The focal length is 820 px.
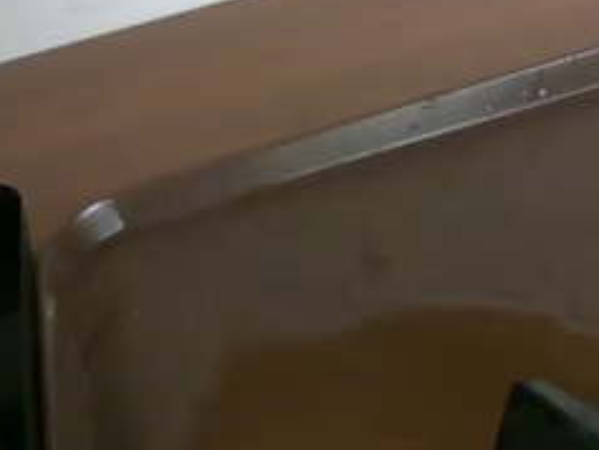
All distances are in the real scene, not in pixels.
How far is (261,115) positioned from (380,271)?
147mm

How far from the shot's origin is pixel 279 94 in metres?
0.482

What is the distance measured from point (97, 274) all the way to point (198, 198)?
6.5 cm

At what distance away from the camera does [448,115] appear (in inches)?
16.90

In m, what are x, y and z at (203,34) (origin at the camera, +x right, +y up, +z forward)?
(-0.066, 0.133, 0.567)

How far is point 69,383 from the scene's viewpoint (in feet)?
1.041

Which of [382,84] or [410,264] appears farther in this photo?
[382,84]

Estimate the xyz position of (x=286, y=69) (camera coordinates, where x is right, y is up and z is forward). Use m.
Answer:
(-0.008, 0.095, 0.507)

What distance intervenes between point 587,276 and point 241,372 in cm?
13.3

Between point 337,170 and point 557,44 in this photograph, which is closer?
point 337,170

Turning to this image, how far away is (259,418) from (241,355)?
3.1 centimetres

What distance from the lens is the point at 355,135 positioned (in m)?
0.421

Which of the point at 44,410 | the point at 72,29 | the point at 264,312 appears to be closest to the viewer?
the point at 44,410

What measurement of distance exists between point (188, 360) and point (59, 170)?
17.8 centimetres

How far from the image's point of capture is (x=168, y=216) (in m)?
0.404

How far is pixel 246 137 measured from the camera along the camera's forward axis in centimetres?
45.3

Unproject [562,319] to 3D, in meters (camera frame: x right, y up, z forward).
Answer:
(0.090, -0.032, 0.324)

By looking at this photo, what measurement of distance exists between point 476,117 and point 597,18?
0.117m

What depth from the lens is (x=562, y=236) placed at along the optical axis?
359mm

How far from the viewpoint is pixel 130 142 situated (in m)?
0.468

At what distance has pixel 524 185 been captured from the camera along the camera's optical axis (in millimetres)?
387

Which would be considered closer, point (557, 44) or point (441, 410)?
point (441, 410)

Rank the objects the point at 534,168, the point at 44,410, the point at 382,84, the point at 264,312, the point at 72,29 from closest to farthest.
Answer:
the point at 44,410
the point at 264,312
the point at 534,168
the point at 382,84
the point at 72,29
